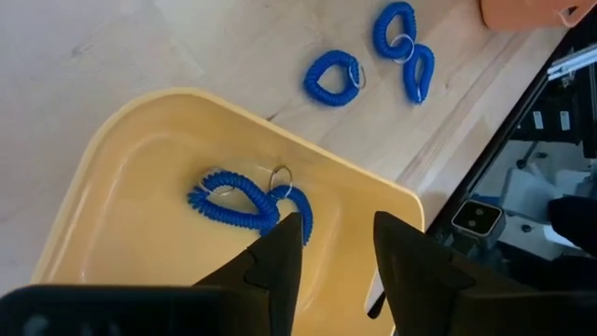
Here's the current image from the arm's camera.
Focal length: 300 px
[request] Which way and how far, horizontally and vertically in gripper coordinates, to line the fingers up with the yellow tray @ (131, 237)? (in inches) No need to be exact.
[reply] You'd move 4 inches to the left and 2 inches down.
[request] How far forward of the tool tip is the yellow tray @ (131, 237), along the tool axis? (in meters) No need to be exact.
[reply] Approximately 0.06 meters.
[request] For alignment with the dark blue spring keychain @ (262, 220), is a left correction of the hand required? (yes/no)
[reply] yes
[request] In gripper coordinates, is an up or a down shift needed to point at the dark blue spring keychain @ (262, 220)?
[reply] It's down.
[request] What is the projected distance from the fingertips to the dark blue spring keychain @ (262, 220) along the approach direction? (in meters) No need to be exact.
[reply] That'd be 0.10 meters.
